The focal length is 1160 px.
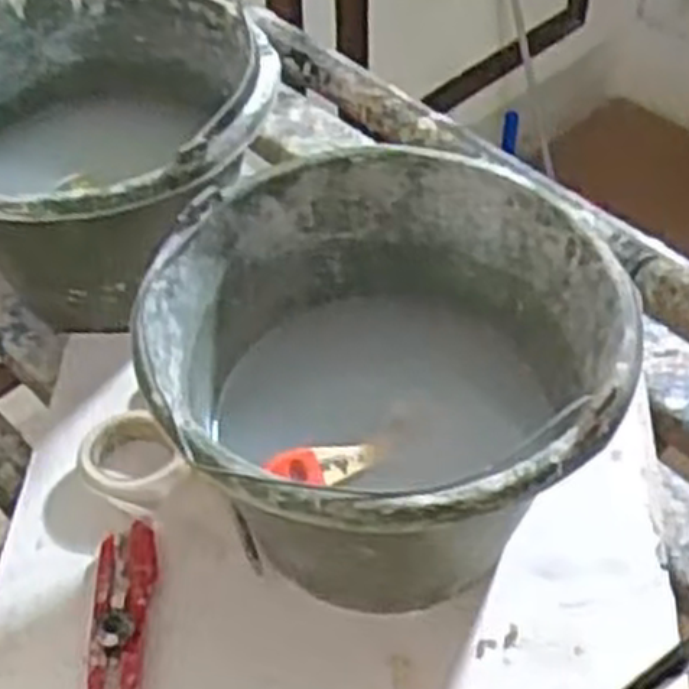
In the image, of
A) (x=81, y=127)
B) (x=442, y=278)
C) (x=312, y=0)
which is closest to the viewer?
(x=442, y=278)

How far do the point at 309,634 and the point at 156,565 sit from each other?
95 millimetres

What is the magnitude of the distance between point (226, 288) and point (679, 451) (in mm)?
318

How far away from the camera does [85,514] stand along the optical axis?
68.2 cm

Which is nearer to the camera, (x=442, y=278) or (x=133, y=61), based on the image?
(x=442, y=278)

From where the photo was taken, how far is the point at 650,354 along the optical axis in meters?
0.787

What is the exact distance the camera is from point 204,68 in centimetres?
80.6

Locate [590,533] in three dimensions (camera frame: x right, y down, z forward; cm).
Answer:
(14.3, 11.0, 69.1)

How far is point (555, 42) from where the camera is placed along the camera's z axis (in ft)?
9.242

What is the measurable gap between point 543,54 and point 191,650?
2.378 m

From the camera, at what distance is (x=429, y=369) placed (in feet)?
2.447

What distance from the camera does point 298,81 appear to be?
101.8cm

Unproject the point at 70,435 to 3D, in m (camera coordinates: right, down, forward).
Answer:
(-0.171, 0.057, 0.719)

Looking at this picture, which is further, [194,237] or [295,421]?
[295,421]

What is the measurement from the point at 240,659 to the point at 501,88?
2396 millimetres

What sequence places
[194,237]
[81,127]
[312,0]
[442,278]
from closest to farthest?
[194,237], [442,278], [81,127], [312,0]

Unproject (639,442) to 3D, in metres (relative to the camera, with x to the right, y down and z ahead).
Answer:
(0.183, 0.061, 0.736)

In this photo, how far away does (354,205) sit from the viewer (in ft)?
2.214

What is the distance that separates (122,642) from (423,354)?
25.5cm

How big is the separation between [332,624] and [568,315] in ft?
0.699

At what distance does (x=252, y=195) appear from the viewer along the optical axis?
646 mm

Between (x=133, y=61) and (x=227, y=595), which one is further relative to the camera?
(x=133, y=61)

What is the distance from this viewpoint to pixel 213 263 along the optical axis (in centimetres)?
62.9
